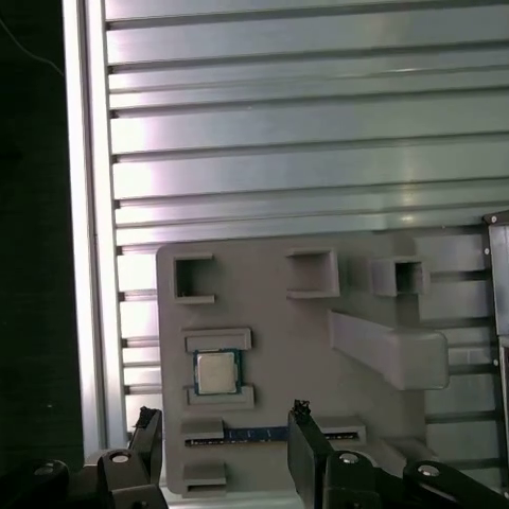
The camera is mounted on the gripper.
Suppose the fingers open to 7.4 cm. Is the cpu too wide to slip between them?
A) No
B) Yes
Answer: A
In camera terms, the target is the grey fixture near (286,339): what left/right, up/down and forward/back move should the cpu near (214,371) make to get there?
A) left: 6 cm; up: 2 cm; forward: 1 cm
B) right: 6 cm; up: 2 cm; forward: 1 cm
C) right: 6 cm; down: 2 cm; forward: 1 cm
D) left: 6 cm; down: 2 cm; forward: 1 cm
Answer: B
